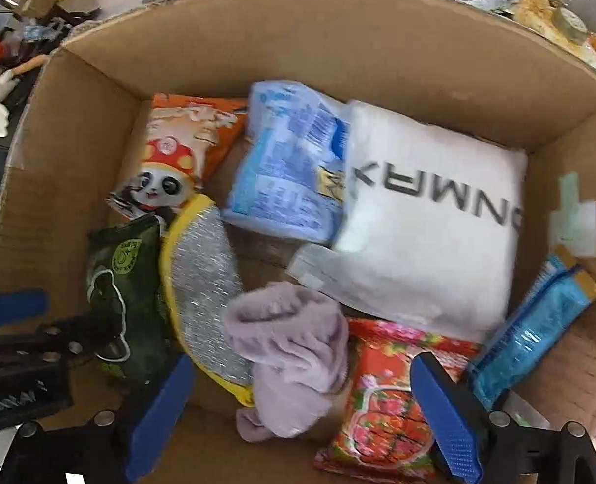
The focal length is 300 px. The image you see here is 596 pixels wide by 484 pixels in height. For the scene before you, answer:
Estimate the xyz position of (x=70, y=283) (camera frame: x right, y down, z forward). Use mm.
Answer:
(-183, 28, 192)

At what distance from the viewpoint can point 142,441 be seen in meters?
0.062

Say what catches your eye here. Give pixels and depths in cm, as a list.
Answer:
- crumpled lilac cloth (288, 331): 12.9 cm
- orange panda bag (185, 145): 17.5 cm
- long blue packet (534, 326): 11.3 cm
- dark green snack bag (125, 282): 15.9 cm
- pale blue packet (288, 169): 15.9 cm
- white lettered bag (430, 223): 12.7 cm

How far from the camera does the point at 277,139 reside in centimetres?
16.0

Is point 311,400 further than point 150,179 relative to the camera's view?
No

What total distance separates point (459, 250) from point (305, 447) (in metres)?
0.162

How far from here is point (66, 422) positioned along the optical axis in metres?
0.127

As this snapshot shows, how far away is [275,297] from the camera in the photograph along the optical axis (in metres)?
0.135

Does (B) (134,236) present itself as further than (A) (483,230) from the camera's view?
Yes

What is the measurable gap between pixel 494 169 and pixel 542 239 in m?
0.068

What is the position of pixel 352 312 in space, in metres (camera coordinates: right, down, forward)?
(0.030, 0.039, 0.162)

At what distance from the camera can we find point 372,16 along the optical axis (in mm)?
105

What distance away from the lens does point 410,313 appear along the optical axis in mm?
141

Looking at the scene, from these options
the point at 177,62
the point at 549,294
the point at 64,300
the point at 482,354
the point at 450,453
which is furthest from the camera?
the point at 64,300

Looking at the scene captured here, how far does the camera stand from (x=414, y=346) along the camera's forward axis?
14.6 centimetres

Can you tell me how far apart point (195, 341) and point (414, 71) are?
0.192 m

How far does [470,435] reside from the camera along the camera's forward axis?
0.189ft

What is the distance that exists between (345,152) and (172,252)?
0.360 ft
